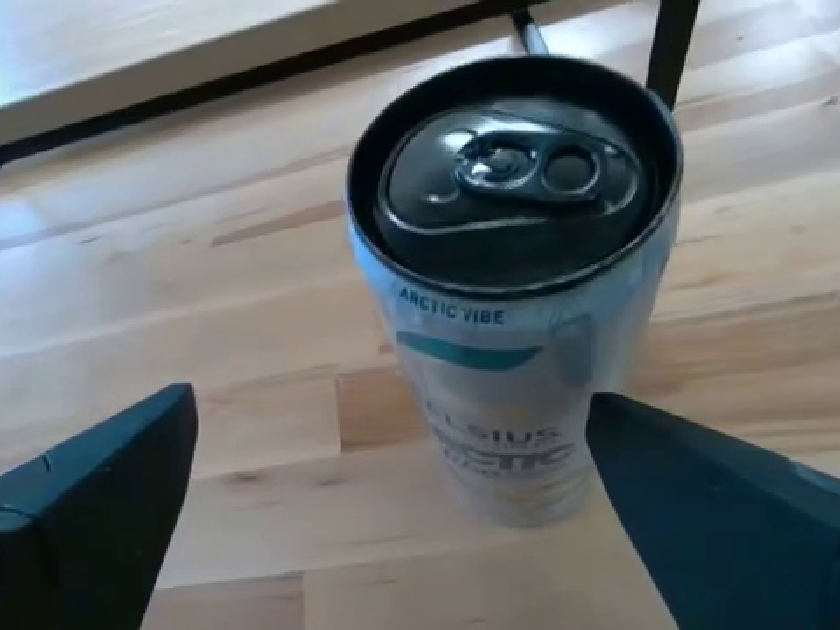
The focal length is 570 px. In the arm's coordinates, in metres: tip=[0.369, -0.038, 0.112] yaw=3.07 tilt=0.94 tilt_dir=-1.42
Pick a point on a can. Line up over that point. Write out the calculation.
Can: pixel (513, 175)
Where the gripper would land: (479, 534)
Offset right in the image ≈ 0.026 m
Offset up in the image ≈ 0.030 m
Image right, in the arm's axes = (cos(yaw), sin(yaw)) = (cos(3.07), sin(3.07)) = (-0.997, 0.072)
Image up, in the arm's axes = (-sin(yaw), cos(yaw)) = (-0.072, -0.997)
Move = offset right × image right + offset up × image up = 0.026 × (-0.997, 0.072) + 0.030 × (-0.072, -0.997) = (-0.028, -0.028) m
Target = tip + move = (0.369, -0.038) + (-0.028, -0.028) = (0.341, -0.066) m
Distance to move = √((-0.028)² + (-0.028)²) = 0.040 m
Lined up before the move (within 0.02 m)? 0.040 ≥ 0.02, so no
